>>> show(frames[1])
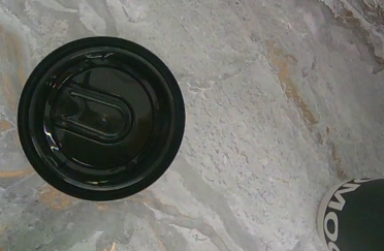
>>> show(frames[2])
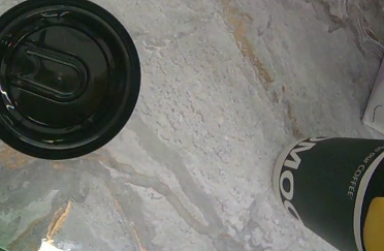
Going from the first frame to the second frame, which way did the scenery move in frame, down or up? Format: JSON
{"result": "up"}
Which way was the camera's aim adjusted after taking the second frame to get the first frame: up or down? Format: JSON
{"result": "up"}
